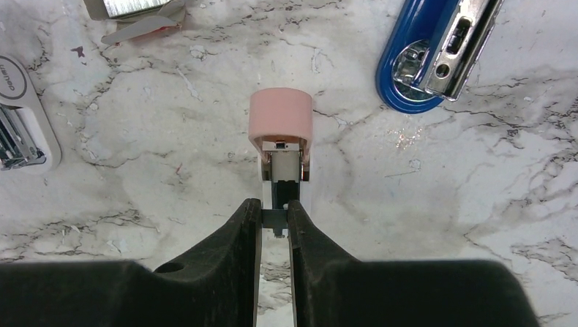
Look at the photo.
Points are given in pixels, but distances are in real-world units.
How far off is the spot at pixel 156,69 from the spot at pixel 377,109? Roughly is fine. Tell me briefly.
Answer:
Best guess: 5 inches.
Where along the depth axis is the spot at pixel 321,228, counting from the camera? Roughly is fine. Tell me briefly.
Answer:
8 inches or so.
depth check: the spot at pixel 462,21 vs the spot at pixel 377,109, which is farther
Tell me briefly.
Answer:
The spot at pixel 377,109 is the more distant one.
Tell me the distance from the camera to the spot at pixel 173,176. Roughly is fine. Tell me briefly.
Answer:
7 inches.
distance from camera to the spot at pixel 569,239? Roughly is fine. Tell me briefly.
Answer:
Depth: 8 inches.
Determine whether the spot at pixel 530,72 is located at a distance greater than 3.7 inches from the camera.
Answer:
Yes
